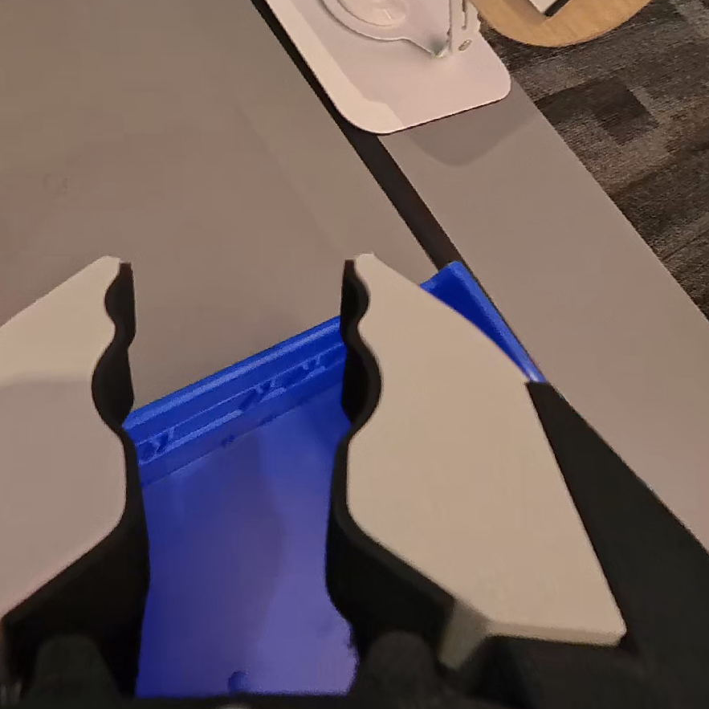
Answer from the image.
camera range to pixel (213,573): 29.8 cm
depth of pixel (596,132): 178.7 cm
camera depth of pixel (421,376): 9.8 cm
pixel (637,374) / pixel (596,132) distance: 152.5 cm
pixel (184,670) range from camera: 28.0 cm
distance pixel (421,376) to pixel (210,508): 23.4 cm
